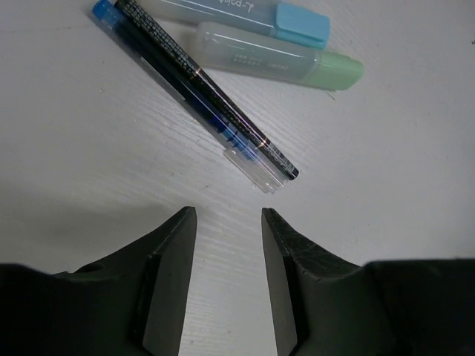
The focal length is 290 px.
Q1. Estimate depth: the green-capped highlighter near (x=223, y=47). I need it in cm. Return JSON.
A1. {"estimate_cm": 15.1}

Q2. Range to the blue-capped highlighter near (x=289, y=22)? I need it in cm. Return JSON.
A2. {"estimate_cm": 16.9}

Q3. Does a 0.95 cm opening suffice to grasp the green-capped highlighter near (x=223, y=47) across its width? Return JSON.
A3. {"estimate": false}

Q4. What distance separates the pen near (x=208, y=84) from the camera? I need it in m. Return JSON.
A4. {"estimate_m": 0.159}

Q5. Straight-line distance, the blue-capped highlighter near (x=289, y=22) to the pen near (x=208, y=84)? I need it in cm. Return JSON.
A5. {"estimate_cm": 6.2}

